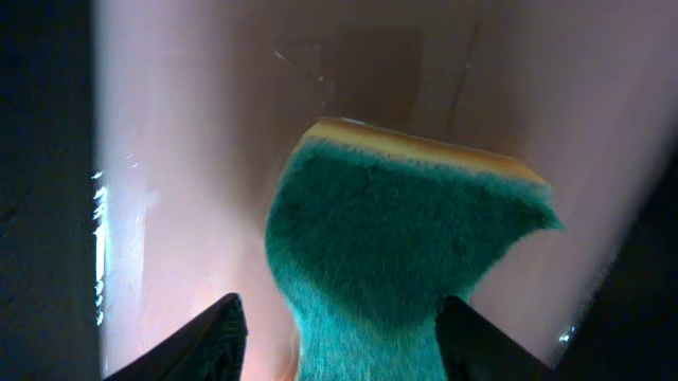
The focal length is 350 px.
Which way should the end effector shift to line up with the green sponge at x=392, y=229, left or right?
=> right
